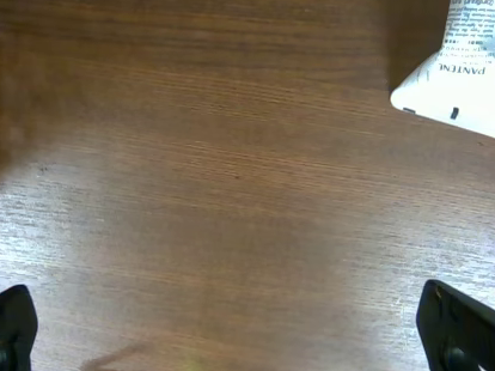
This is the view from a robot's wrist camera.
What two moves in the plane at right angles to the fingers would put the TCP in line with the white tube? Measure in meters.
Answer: right by 0.126 metres; up by 0.019 metres
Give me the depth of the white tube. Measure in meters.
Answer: 0.204 metres
